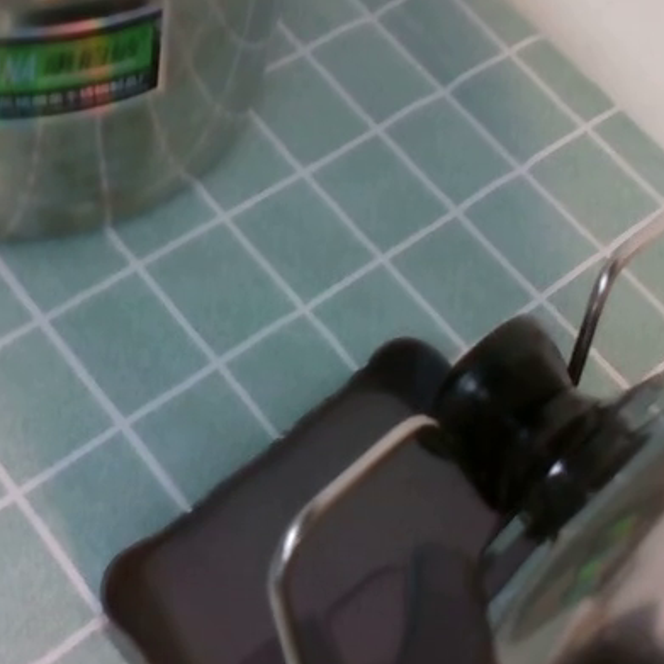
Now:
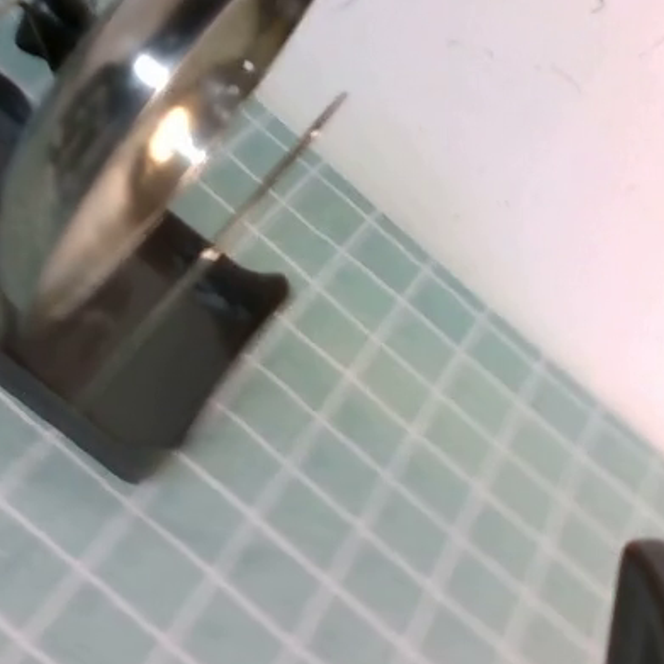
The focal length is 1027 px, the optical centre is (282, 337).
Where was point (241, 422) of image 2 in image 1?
out of view
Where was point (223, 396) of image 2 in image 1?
out of view
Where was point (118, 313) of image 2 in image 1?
out of view
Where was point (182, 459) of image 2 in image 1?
out of view
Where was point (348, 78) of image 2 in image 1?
out of view
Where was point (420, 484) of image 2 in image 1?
out of view
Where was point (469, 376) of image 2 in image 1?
out of view
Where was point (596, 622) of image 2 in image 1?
out of view
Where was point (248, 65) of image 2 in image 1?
out of view
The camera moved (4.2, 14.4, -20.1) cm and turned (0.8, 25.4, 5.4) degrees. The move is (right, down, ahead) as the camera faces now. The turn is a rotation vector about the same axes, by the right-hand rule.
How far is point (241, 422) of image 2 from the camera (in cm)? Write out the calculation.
Same point in image 1: out of view, so can't triangulate
Depth by eye ≈ 50.3 cm
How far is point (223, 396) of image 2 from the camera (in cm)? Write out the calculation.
Same point in image 1: out of view, so can't triangulate
Depth by eye ≈ 50.6 cm
